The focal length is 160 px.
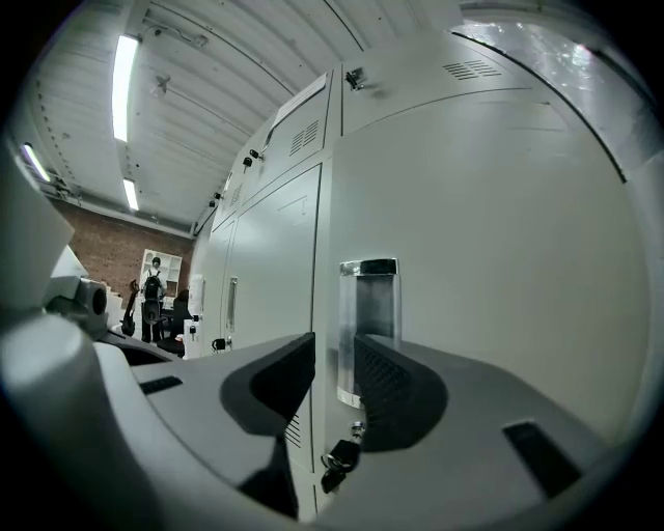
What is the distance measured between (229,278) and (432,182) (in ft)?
1.243

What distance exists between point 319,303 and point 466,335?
0.406 feet

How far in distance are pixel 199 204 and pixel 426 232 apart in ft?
14.739

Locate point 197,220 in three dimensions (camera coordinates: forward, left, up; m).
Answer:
(3.672, 4.027, 1.204)

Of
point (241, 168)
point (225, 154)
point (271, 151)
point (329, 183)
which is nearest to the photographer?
point (329, 183)

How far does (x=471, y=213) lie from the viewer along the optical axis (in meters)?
0.087

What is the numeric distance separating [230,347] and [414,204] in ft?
1.243

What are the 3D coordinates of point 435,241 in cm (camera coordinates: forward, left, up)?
(10.1, -7.2, 1.4)

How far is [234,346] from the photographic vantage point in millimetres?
247

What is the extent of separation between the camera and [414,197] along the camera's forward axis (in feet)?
0.376

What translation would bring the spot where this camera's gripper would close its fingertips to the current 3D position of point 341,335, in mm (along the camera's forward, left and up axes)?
(24, -13, -13)

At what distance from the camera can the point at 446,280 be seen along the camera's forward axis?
0.092 metres

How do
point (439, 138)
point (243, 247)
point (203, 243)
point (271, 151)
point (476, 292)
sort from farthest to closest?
point (203, 243) → point (271, 151) → point (243, 247) → point (439, 138) → point (476, 292)

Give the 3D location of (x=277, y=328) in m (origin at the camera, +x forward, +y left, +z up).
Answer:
(0.181, 0.071, -0.084)

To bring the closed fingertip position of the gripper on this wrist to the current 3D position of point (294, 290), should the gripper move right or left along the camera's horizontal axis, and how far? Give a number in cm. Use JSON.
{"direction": "left", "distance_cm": 3.9}

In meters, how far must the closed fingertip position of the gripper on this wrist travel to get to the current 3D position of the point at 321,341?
0.042

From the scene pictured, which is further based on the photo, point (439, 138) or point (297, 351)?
point (439, 138)

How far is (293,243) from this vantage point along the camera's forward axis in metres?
0.192

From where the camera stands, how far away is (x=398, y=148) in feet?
0.425

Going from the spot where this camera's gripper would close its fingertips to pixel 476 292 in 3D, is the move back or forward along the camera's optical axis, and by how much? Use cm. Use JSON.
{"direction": "back", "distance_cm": 2.7}

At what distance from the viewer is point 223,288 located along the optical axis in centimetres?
31.9

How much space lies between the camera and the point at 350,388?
11.9 cm

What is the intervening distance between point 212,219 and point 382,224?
4.375 meters

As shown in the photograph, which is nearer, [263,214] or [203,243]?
[263,214]

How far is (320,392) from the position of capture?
0.130 meters

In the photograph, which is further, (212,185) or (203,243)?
(203,243)

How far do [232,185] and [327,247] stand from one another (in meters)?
0.554
